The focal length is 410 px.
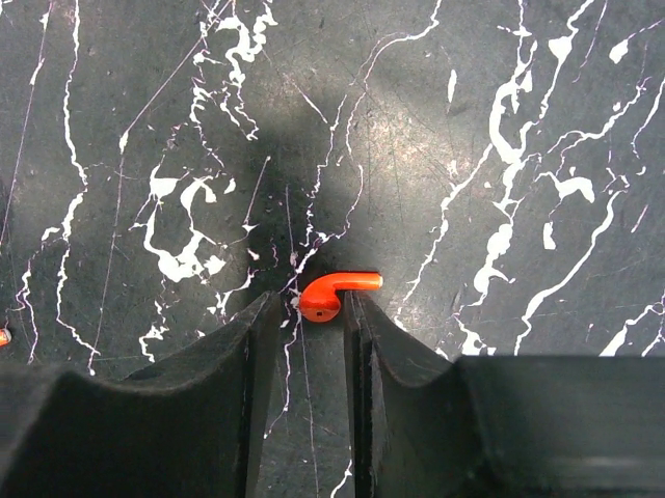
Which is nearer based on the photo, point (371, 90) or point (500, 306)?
point (371, 90)

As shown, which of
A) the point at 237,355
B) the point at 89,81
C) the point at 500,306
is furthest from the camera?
the point at 500,306

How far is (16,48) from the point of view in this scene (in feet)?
0.433

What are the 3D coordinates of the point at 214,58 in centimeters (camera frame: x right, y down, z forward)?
(-4.0, -6.5, 13.6)

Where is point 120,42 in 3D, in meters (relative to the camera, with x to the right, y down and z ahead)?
(-0.070, -0.069, 0.133)

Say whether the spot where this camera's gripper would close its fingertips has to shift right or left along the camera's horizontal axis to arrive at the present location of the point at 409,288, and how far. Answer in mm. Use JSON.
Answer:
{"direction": "right", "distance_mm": 38}

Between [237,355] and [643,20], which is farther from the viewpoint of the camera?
[643,20]

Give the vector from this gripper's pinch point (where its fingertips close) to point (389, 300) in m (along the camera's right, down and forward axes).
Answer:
(0.030, 0.002, 0.013)

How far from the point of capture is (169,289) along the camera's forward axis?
6.18 inches

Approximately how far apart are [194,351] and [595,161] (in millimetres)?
153

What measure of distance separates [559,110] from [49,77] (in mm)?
176

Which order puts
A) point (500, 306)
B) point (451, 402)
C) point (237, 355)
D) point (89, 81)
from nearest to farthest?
point (451, 402) < point (237, 355) < point (89, 81) < point (500, 306)

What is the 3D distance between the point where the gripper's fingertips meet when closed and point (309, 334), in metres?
0.022

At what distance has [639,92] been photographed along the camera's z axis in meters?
0.145

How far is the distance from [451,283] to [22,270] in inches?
6.47

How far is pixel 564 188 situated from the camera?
153mm

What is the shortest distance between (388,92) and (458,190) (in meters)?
0.044

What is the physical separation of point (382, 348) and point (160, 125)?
4.29 inches

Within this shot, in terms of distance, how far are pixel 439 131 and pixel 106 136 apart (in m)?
0.117

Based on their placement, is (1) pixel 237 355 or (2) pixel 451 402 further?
(1) pixel 237 355

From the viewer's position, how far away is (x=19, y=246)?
150 mm

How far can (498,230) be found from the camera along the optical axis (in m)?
0.157

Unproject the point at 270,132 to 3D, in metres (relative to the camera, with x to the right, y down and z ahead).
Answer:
(-0.022, -0.042, 0.143)

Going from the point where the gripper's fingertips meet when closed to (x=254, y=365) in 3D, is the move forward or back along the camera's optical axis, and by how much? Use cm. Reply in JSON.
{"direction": "back", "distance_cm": 6.1}

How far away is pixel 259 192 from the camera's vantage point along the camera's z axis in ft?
0.487

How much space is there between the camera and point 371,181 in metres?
0.149

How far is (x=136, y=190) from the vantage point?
0.480 feet
